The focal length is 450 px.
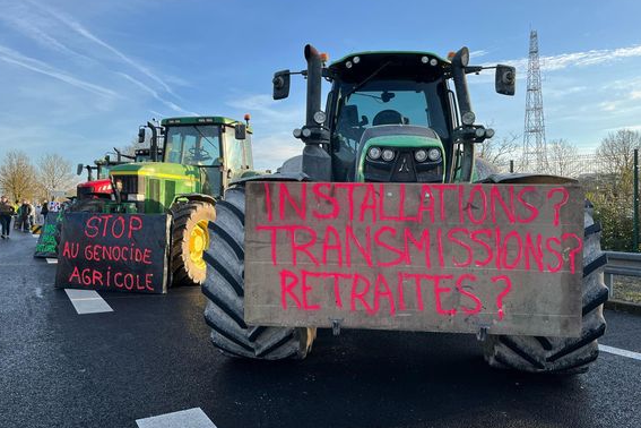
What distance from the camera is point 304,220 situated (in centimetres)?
262

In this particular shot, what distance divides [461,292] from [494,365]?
1021 millimetres

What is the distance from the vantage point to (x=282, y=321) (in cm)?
265

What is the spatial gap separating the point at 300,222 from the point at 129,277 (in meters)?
4.80

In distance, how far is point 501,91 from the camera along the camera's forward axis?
4.17m

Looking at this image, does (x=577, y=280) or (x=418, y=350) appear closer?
(x=577, y=280)

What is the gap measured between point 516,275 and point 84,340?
3.88 m

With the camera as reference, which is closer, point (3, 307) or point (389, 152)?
point (389, 152)

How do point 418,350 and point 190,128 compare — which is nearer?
point 418,350

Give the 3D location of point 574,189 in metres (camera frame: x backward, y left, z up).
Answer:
(-2.48, -1.39, 0.13)

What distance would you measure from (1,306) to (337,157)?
4.73 m

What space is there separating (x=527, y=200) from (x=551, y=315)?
64cm

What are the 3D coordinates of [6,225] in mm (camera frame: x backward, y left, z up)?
(-18535, 12806, -481)

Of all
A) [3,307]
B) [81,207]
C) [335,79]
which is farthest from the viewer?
[81,207]

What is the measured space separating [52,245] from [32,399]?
9.35 m

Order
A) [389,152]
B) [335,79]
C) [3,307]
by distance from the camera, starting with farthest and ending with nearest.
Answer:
[3,307], [335,79], [389,152]

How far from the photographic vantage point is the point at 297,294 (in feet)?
8.62

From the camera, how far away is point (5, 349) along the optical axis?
13.2 ft

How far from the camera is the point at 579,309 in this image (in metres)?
2.48

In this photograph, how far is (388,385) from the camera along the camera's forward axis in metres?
3.22

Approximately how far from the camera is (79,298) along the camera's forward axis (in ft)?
20.4

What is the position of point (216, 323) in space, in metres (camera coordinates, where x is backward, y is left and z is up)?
(-3.25, 0.74, -0.78)

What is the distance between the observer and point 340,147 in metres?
4.31
